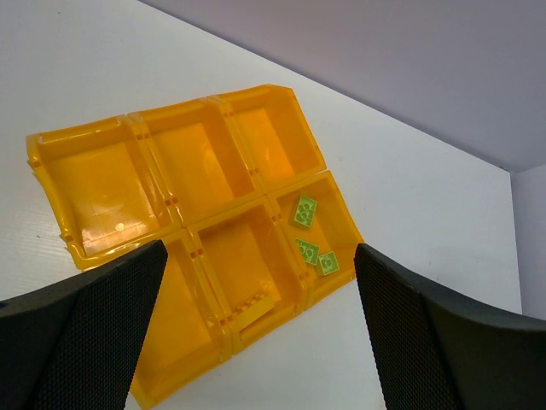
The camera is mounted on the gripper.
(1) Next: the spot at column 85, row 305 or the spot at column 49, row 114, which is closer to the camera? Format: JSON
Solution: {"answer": "spot at column 85, row 305"}
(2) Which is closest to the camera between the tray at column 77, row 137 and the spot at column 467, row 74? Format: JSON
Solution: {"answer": "tray at column 77, row 137"}
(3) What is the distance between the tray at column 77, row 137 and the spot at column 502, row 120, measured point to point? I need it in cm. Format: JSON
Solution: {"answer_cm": 77.8}
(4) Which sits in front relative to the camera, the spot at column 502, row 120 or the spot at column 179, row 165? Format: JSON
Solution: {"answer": "spot at column 179, row 165"}
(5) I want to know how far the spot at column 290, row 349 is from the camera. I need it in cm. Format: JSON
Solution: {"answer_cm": 50.7}
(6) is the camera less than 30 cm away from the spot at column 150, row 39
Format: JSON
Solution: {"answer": false}
